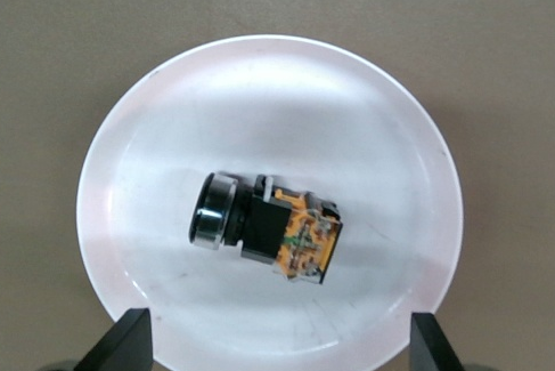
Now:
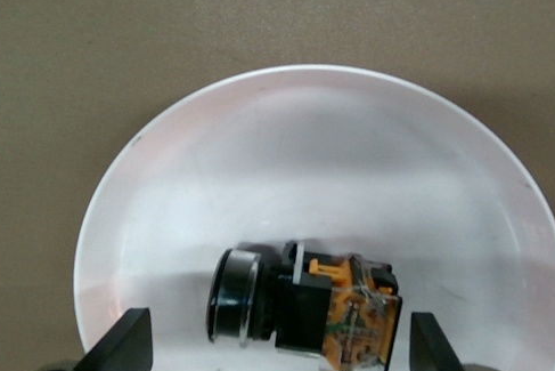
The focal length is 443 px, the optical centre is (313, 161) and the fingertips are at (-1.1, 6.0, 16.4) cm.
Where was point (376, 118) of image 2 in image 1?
[342, 88]
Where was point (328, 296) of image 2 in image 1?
[288, 215]
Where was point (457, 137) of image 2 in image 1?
[400, 112]
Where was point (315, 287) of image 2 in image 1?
[280, 206]
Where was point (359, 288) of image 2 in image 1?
[312, 211]
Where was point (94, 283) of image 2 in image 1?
[94, 188]
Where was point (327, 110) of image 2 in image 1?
[306, 76]
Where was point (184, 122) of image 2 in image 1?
[191, 67]
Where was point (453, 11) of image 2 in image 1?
[411, 17]
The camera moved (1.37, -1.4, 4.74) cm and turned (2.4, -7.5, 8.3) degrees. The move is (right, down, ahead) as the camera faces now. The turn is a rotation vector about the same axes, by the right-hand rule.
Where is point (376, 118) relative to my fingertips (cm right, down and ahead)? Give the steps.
Same point in image 1: (342, 88)
Lens distortion: small
Corrected for the turn = (342, 88) rotated by (-2.4, 7.5, -8.3) degrees = (391, 98)
Shift in y = 98 - 118 = -20 px
Pixels from centre = 98 - 161 = -63 px
Depth = (focal length * move down - pixels from centre * move ahead) / shift = (443 * (-1.4) - (-63) * 4.74) / (-20) = (-620.2 - (-298.62)) / (-20) = -321.58 / (-20) = 16.1 cm
Right of the camera = (x - centre x) * depth / focal length = (376 - 313) * 16.1 / 443 = 2.3 cm
Down from the camera = (y - centre y) * depth / focal length = (118 - 161) * 16.1 / 443 = -1.6 cm
Offset = (right, down, depth) - fingertips = (2.3, -1.6, 16.1) - (-1.1, 6.0, 16.4) = (3.4, -7.6, -0.3) cm
If I closed now, would that point be between the fingertips? no
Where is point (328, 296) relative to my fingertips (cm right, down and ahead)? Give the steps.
Same point in image 1: (288, 215)
Lens distortion: small
Corrected for the turn = (288, 215) rotated by (-2.4, 7.5, -8.3) degrees = (355, 233)
Shift in y = 233 - 296 = -63 px
Pixels from centre = 233 - 161 = 72 px
Depth = (focal length * move down - pixels from centre * move ahead) / shift = (443 * (-1.4) - 72 * 4.74) / (-63) = (-620.2 - 341.28) / (-63) = -961.48 / (-63) = 15.3 cm
Right of the camera = (x - centre x) * depth / focal length = (328 - 313) * 15.3 / 443 = 0.5 cm
Down from the camera = (y - centre y) * depth / focal length = (296 - 161) * 15.3 / 443 = 4.7 cm
Offset = (right, down, depth) - fingertips = (0.5, 4.7, 15.3) - (-1.1, 6.0, 16.4) = (1.6, -1.3, -1.1) cm
If I closed now, would that point be between the fingertips? maybe
